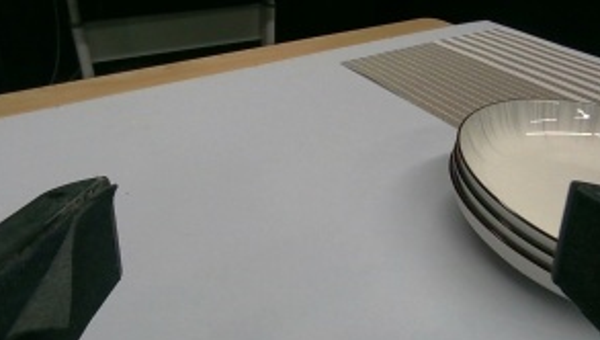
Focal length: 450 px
Looking through the camera, the point at (113, 39) is about one hundred fifty-nine centimetres away.
Looking through the camera, the point at (207, 326) is about twenty-one centimetres away.
Looking through the camera, the point at (531, 304) is about twenty-three centimetres away.
